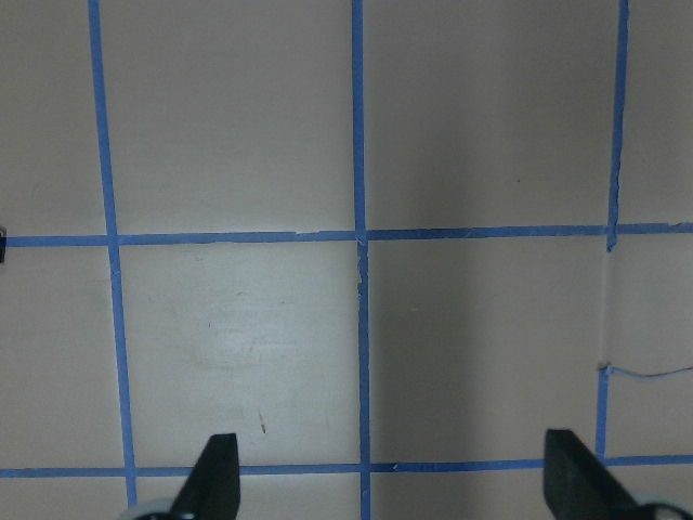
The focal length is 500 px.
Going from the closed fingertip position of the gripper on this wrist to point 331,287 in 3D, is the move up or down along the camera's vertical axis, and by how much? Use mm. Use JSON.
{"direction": "up", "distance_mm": 32}

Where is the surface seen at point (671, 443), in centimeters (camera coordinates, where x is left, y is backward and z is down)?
(-33.2, -51.5, 18.7)

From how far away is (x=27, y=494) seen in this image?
519 mm

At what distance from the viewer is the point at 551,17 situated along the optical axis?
18.09 inches

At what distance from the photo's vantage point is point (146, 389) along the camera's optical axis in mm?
505

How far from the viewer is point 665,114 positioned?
47.1cm

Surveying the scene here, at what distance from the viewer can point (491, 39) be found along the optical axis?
0.462 metres

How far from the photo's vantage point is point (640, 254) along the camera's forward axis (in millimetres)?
489

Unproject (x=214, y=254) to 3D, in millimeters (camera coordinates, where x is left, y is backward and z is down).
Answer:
(130, -487, -8)

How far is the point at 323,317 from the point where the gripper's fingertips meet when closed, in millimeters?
338

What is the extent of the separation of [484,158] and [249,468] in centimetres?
38.9

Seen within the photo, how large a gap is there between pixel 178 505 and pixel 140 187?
0.420 meters

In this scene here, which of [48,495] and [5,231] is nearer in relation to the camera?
[5,231]

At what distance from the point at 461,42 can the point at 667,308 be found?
1.075 feet

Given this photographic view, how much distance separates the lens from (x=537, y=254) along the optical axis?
1.602 ft

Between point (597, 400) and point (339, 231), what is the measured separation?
31.2 cm

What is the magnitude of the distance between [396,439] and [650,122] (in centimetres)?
39.3

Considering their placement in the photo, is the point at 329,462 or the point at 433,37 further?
the point at 329,462

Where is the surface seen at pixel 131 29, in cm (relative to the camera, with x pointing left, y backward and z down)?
(20.0, -46.0, -21.3)

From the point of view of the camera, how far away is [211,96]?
0.468 m

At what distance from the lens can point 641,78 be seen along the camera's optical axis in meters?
0.467

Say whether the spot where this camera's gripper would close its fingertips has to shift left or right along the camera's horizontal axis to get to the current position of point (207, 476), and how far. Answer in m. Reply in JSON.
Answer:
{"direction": "left", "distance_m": 0.047}

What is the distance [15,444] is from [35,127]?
0.320 metres

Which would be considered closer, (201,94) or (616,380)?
(201,94)

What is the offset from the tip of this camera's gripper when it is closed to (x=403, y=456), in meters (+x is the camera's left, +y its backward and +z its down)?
(-0.043, -0.355, 0.142)
